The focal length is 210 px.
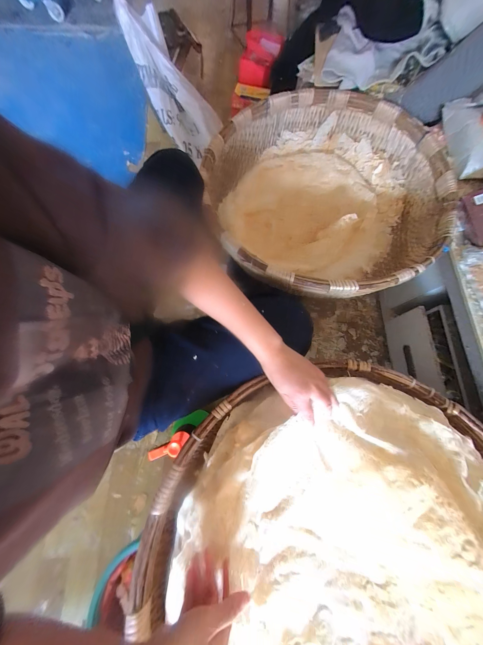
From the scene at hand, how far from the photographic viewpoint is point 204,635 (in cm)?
25.1

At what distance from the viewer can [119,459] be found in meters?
0.764

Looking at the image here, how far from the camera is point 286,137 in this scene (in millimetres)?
781

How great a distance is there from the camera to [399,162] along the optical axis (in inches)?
27.26

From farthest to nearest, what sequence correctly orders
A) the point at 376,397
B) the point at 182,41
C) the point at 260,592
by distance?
1. the point at 182,41
2. the point at 376,397
3. the point at 260,592

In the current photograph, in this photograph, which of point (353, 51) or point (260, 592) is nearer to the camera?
point (260, 592)

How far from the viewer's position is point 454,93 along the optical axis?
2.108ft

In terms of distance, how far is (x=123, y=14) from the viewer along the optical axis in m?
0.852

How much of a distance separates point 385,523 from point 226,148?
3.281ft

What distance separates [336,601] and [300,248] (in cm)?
72.4

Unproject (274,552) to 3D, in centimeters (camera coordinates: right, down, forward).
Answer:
(5.1, 35.4, 33.0)

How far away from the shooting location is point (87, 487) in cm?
24.6

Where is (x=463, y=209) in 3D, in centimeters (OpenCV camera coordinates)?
(57.8, -29.5, 55.7)

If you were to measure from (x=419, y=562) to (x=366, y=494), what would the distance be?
111mm

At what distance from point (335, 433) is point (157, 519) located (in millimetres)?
333

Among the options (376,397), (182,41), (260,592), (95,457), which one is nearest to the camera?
(95,457)

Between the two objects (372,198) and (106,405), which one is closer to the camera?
(106,405)

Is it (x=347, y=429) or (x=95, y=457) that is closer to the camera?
(x=95, y=457)

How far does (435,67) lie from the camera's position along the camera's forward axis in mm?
605

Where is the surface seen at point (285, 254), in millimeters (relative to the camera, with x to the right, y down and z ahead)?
(138, -211, 663)

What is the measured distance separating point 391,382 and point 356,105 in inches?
33.56

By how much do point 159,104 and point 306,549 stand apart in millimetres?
1470

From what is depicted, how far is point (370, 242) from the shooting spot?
66.4 centimetres
